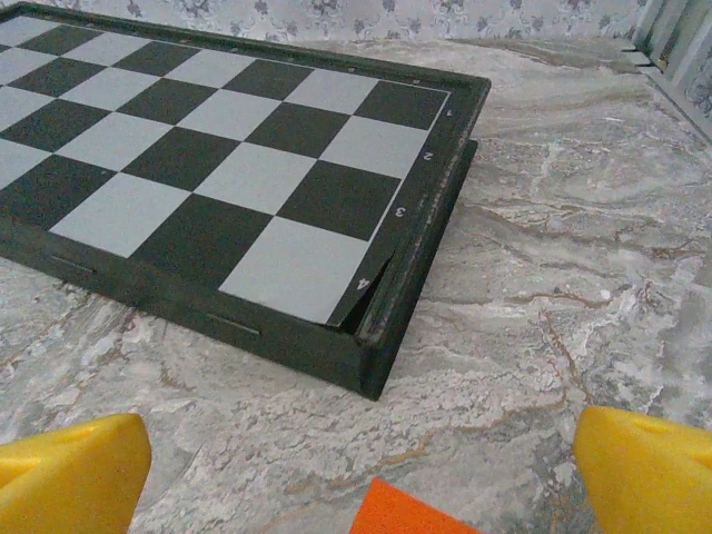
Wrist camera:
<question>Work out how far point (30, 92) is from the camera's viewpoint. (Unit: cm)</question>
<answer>24.1 cm</answer>
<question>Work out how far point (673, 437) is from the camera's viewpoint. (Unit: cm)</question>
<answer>7.5 cm</answer>
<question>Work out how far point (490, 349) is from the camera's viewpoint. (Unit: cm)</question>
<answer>17.8 cm</answer>
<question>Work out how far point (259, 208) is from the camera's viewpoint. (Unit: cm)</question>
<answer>17.7 cm</answer>
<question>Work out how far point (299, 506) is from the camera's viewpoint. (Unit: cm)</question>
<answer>14.2 cm</answer>
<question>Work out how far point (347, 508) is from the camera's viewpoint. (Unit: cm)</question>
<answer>14.2 cm</answer>
